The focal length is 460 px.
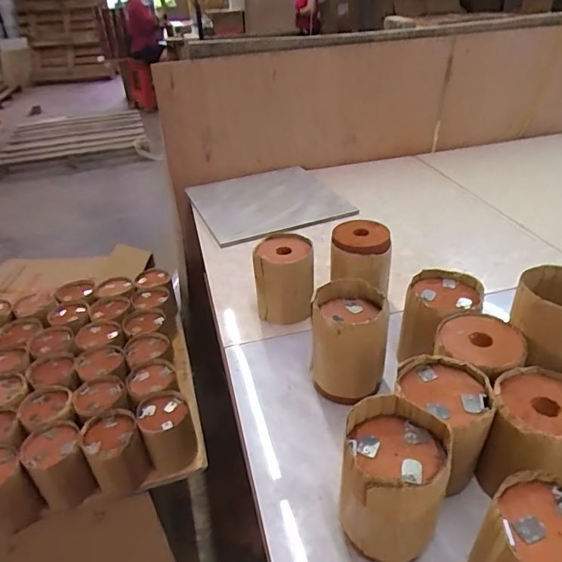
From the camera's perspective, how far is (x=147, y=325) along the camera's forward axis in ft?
3.091

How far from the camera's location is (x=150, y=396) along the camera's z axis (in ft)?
2.536

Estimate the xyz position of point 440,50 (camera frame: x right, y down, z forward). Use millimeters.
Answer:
(406, -589, 1167)

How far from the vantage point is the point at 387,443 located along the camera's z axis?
379 millimetres

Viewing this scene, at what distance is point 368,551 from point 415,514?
79mm

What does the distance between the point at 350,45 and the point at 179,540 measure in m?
1.282

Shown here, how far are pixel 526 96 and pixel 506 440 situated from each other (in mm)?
1239

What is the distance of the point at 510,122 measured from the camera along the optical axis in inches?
52.77

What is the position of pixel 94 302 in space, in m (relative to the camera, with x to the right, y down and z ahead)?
(-0.415, 0.048, 1.016)

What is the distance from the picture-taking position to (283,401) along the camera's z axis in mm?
549

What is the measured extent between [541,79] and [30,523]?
5.197 ft

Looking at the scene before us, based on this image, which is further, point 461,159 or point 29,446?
point 461,159

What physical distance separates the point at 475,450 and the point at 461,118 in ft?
3.706

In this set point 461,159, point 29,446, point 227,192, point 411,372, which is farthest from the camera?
point 461,159

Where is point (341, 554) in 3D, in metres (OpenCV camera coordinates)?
(0.053, 0.239, 0.399)

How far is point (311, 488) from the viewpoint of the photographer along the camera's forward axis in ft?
1.478

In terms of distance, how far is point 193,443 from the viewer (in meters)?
0.745

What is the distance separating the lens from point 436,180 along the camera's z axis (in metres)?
1.110

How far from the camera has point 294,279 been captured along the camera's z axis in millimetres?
626

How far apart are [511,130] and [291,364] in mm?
1155

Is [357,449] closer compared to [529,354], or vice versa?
[357,449]

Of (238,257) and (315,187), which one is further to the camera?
(315,187)

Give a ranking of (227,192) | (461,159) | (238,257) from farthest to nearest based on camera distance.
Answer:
(461,159)
(227,192)
(238,257)
